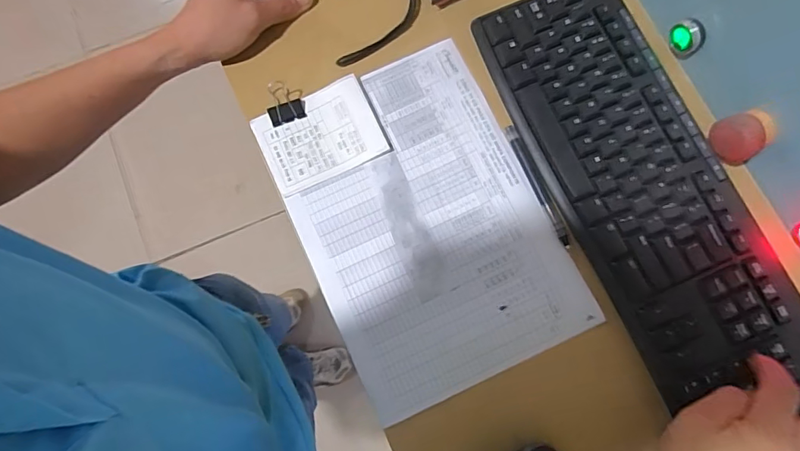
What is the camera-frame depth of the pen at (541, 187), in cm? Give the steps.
Edges: (507, 126), (569, 245)
Actual size across the line of sight ≈ 12.0 cm
Apparent size = √((569 - 507)² + (245 - 126)²) = 134 px
Focal length ≈ 480 px
Distance = focal length · actual size / apparent size = 480 · 12.0 / 134 = 43.0 cm
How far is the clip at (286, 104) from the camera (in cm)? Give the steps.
Edges: (277, 82), (277, 127)
Actual size across the line of sight ≈ 4.2 cm
Apparent size = 127 - 82 = 45 px
Distance = focal length · actual size / apparent size = 480 · 4.2 / 45 = 44.8 cm
